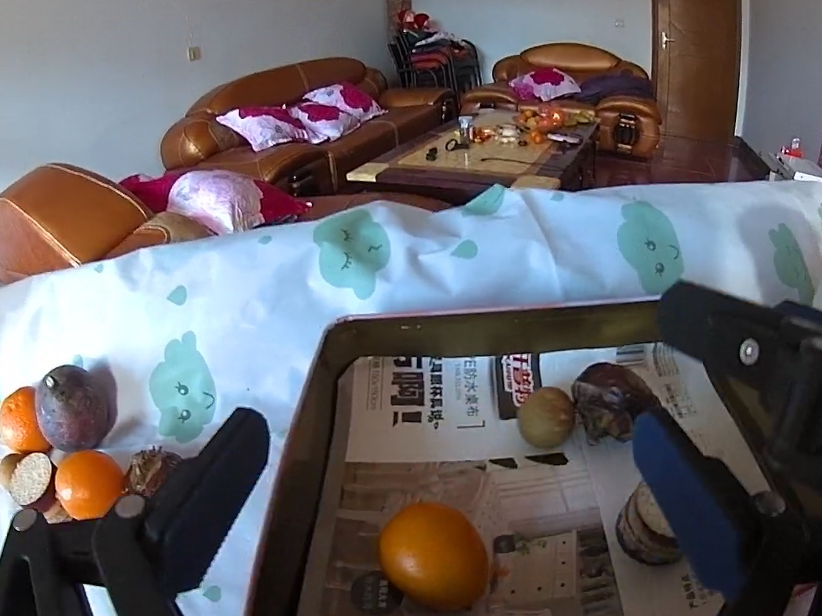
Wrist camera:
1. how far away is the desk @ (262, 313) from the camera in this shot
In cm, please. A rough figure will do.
About 22 centimeters.
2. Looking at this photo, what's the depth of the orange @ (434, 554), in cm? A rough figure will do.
About 12 centimeters.
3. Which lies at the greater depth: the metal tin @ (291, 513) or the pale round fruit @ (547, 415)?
The pale round fruit.
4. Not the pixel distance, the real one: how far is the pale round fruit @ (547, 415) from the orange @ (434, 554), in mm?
About 80 millimeters.
